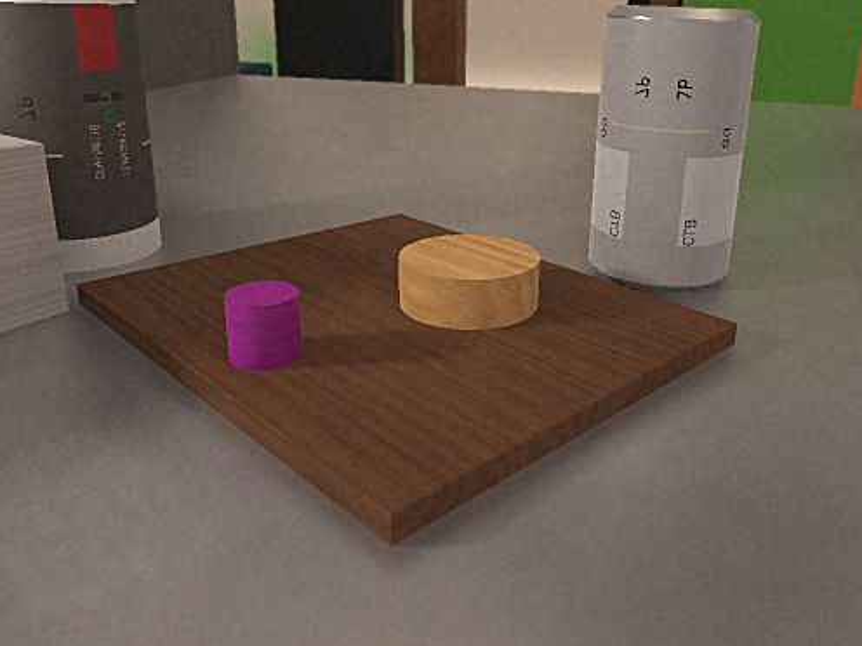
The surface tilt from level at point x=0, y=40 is 90°.
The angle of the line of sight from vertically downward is 66°.
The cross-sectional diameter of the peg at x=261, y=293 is 23 mm.
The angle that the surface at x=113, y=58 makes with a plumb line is 0°.
